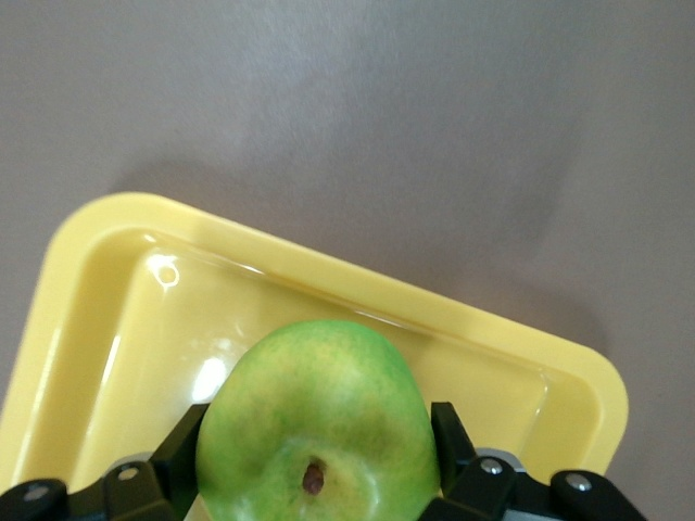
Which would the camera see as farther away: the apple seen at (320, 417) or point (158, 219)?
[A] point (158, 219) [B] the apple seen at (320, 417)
[A] point (158, 219)
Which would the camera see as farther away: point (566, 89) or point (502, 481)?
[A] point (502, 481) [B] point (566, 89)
[B] point (566, 89)
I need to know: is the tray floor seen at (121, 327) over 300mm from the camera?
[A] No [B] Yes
[A] No
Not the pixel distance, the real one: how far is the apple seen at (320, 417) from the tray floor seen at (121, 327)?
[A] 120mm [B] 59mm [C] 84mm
[A] 120mm
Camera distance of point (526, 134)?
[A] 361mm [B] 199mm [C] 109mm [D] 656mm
[B] 199mm
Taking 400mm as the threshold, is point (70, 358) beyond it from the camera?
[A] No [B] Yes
[A] No
